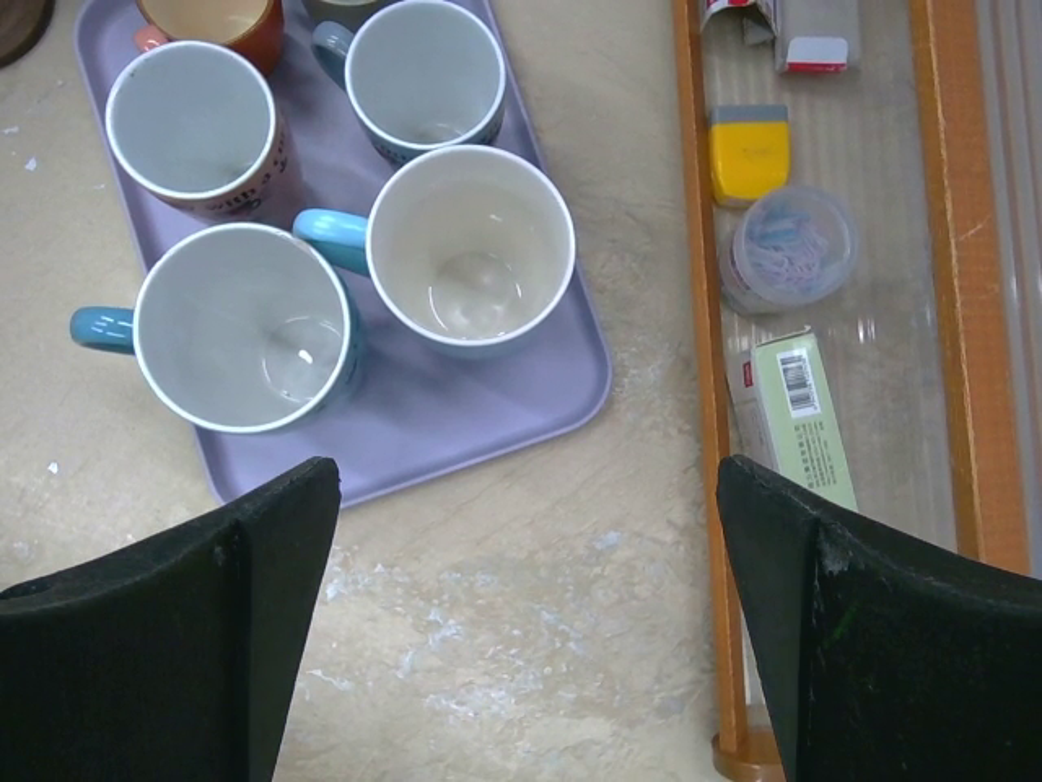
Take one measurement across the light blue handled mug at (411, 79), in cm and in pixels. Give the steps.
Physical span ≈ 6.9 cm
Edge pixels: (349, 95), (504, 57)
Span in pixels = sqrt((504 - 349)^2 + (95 - 57)^2) = 160 px
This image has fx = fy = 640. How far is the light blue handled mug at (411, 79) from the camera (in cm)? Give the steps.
Distance from the camera = focal length * physical span / span in pixels = 640 * 6.9 / 160 = 27.6 cm
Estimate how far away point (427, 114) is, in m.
0.335
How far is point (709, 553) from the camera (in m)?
0.352
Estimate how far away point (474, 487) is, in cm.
35.1
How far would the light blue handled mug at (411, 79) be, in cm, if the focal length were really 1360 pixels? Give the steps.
Distance from the camera = focal length * physical span / span in pixels = 1360 * 6.9 / 160 = 58.6 cm
